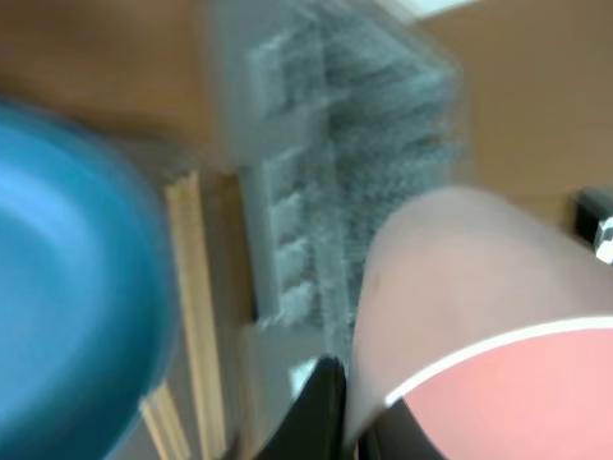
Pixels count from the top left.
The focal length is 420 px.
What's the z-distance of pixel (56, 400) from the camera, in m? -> 0.263 metres.
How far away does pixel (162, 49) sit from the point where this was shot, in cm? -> Somewhere near 36.2 centimetres.
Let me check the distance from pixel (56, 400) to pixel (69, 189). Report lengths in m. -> They're about 0.127 metres apart.
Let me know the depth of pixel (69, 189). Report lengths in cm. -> The camera is 25.6 centimetres from pixel (69, 189).
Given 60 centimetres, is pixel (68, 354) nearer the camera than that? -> yes
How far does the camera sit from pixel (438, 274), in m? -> Estimated at 0.084 metres.
